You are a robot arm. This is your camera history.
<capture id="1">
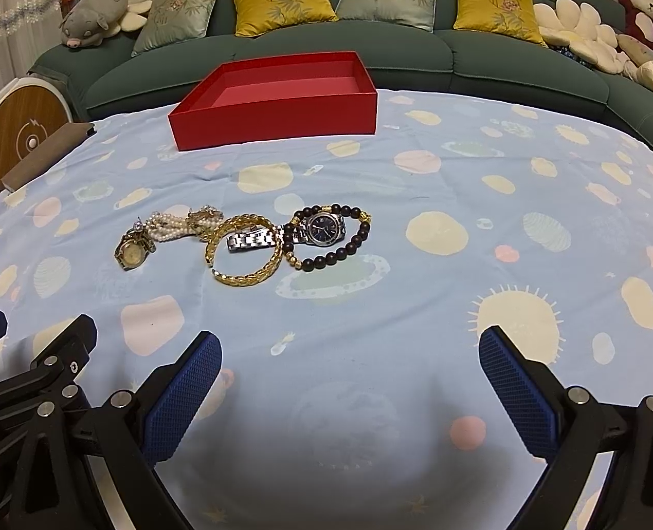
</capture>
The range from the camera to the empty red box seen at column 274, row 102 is 0.30 m.
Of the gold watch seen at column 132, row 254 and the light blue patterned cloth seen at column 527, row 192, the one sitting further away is the light blue patterned cloth.
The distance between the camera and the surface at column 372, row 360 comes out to 0.17 m.
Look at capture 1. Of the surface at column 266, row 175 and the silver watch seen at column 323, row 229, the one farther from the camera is the surface at column 266, row 175.
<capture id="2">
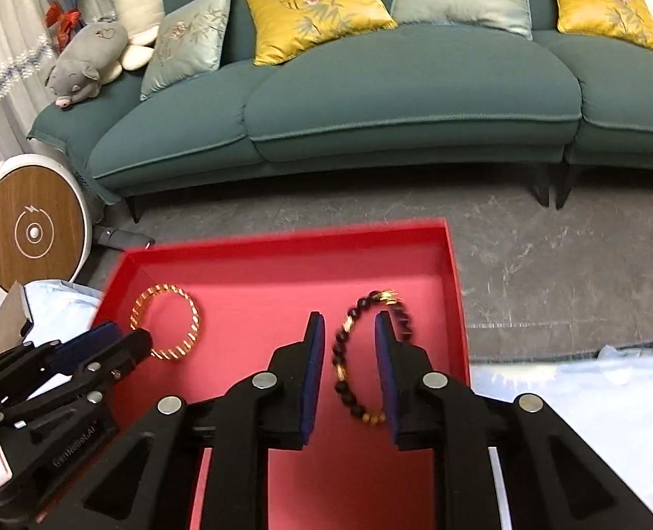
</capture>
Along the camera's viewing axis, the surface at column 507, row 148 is 0.53 m out.
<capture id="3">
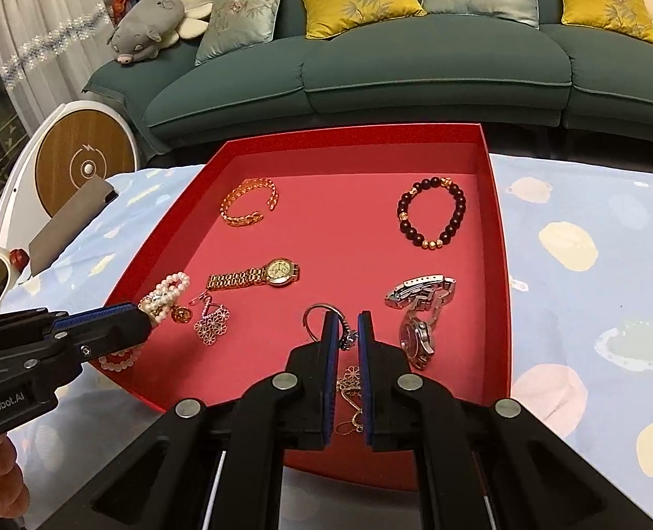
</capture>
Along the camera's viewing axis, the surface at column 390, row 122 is 0.77 m out.
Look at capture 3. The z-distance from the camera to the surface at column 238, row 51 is 0.97 m.
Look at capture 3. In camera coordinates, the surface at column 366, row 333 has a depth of 0.10 m.
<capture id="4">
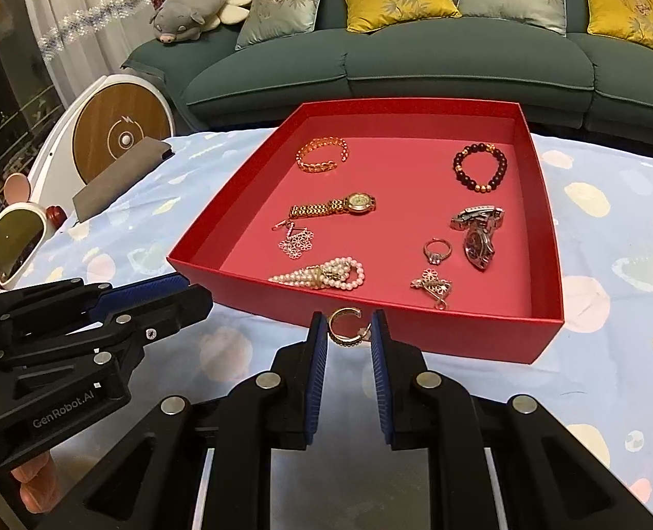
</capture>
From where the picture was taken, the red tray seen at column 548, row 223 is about 0.15 m away.
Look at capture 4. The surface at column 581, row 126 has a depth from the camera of 0.62 m.
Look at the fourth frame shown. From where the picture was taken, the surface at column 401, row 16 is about 0.82 m away.
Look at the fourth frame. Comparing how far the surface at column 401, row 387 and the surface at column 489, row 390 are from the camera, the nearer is the surface at column 401, row 387.
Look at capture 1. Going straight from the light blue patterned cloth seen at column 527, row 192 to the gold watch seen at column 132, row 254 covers 0.35 m.
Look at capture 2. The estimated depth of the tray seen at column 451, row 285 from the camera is 0.16 m.
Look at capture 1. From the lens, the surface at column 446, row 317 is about 0.18 m away.
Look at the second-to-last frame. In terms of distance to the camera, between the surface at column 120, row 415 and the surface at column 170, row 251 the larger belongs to the surface at column 170, row 251.
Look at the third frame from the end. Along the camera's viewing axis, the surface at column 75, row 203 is 0.86 m out.
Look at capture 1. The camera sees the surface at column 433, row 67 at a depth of 0.79 m.
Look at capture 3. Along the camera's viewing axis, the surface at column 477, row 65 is 0.55 m out.
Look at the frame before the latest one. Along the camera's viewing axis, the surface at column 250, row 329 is 0.20 m out.
